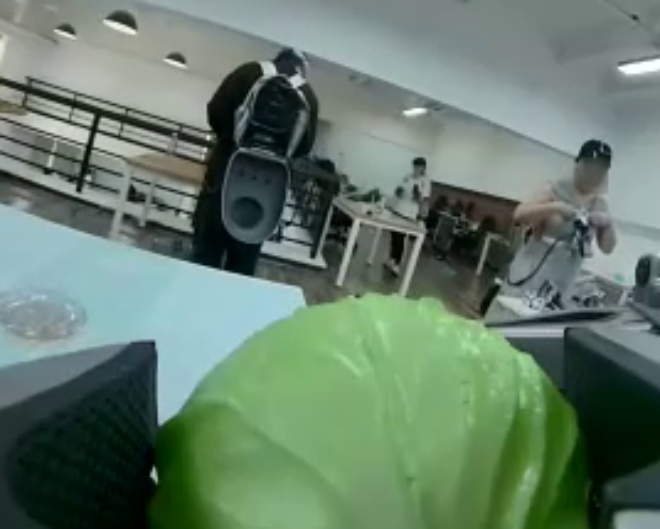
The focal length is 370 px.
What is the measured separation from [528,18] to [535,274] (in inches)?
127.35

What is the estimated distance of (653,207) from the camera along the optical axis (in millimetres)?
3335

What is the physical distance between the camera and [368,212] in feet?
11.495

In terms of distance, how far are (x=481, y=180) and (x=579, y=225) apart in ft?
13.259

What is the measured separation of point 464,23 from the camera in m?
3.166

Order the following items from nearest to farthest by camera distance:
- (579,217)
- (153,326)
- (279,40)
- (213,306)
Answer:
(153,326) → (213,306) → (579,217) → (279,40)

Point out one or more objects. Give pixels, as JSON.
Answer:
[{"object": "round leafy cabbage", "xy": [378, 513]}]

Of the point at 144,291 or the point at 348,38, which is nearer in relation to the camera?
the point at 144,291

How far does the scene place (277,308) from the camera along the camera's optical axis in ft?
3.126

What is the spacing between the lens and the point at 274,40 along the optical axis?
9.673 ft

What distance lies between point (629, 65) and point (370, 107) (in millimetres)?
3285

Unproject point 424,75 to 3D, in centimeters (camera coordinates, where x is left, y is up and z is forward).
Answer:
(-94.7, 186.2, 328.2)

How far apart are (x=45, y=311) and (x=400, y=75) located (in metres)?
3.486

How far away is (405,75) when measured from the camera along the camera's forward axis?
325.0 cm

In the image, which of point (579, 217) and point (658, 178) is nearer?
point (579, 217)

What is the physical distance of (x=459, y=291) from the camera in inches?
169.59

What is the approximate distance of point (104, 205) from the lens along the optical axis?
3223 mm

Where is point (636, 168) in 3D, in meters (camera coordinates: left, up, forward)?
(-3.670, 0.960, 3.536)
